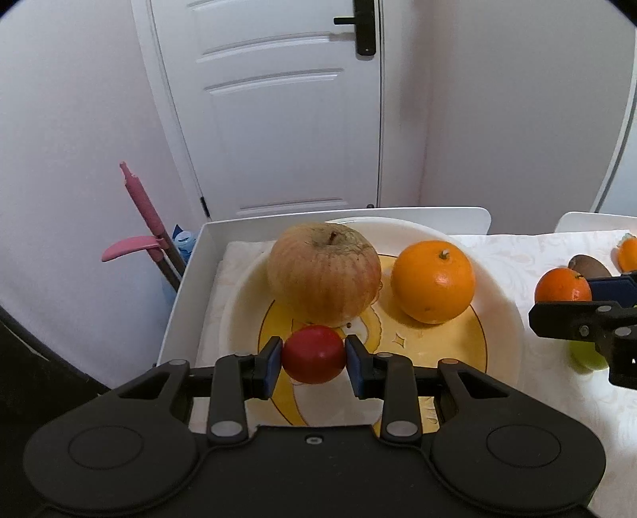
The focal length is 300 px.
Give an estimate of the distance between point (306,236) and point (135,451).
A: 69 mm
B: 151 mm
C: 332 mm
Answer:
B
how far apart point (169,216) and point (258,169)
A: 871 mm
B: 402 mm
Answer:
B
what is distance of point (273,175) to the camera
A: 594 mm
B: 2261 mm
C: 4411 mm
D: 1159 mm
Answer:
D
Point (278,409): less than 91 mm from camera?
A: No
B: Yes
Answer:
A
Can you tell how far point (135,451) is from the camera?
A: 22 mm
B: 95 mm
C: 46 mm
D: 195 mm
Answer:
C
Depth estimate for point (258,169), please.
A: 1133 mm
B: 2451 mm
C: 524 mm
Answer:
A
